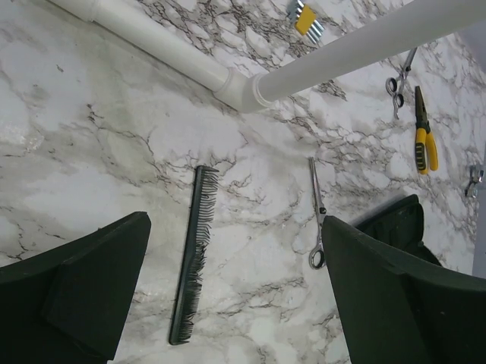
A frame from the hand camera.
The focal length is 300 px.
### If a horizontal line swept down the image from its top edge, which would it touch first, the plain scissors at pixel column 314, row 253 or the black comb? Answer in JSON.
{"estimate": "the black comb"}

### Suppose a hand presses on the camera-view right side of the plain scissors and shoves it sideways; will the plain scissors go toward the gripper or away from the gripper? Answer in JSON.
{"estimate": "toward the gripper"}

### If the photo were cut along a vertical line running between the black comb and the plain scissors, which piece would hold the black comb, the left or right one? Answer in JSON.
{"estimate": "left"}

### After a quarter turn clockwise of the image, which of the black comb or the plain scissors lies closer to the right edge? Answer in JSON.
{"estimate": "the black comb"}

